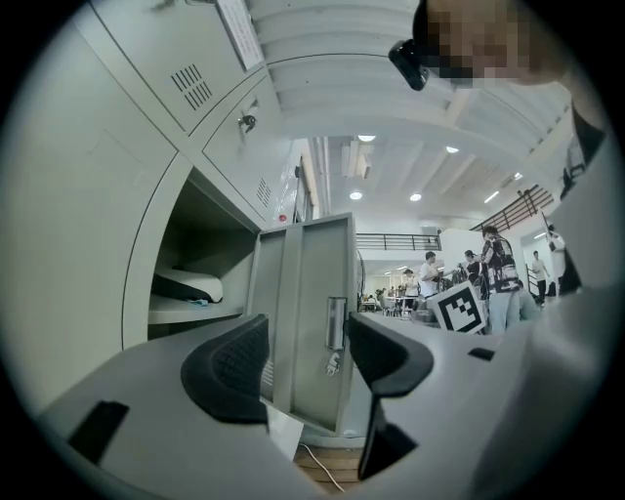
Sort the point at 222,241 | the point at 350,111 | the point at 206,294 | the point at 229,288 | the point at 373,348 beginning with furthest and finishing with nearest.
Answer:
the point at 350,111 → the point at 222,241 → the point at 229,288 → the point at 206,294 → the point at 373,348

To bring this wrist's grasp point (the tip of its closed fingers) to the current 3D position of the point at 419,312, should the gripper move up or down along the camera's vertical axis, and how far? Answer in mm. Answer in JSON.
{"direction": "down", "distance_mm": 45}

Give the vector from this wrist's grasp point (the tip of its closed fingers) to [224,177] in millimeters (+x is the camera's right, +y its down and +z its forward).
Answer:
(-164, -178, 120)

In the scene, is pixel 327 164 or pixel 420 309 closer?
pixel 420 309

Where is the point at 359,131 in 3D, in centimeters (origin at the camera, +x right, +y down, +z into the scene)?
(46.8, -109.9, 116.2)

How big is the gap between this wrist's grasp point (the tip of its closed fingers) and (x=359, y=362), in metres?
0.046

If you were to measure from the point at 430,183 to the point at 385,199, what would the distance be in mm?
1839

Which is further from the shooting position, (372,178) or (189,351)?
(372,178)

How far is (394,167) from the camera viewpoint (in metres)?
4.081

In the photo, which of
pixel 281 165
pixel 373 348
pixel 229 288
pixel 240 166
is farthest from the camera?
pixel 281 165

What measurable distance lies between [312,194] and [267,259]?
5680 mm

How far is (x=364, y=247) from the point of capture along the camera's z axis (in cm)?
645.6

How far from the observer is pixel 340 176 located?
500.7 centimetres

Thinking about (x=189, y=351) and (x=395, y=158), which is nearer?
(x=189, y=351)

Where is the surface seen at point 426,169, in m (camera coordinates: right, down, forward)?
(3.748, -2.505, 3.753)

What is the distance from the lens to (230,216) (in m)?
0.298

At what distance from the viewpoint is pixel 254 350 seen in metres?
0.073

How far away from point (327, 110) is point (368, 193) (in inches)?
193.52

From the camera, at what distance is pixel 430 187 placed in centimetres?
434.4

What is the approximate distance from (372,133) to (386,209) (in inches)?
221.18

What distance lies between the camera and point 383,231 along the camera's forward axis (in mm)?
6402

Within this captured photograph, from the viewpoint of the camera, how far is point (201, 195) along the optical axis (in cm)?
22.2

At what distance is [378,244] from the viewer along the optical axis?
6439mm

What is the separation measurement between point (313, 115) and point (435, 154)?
4459mm

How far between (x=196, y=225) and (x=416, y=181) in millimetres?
6109

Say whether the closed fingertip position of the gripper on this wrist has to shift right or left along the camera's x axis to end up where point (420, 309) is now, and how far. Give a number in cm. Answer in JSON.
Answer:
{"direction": "right", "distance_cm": 15.7}

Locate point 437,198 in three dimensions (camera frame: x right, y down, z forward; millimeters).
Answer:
(5121, -1940, 4770)
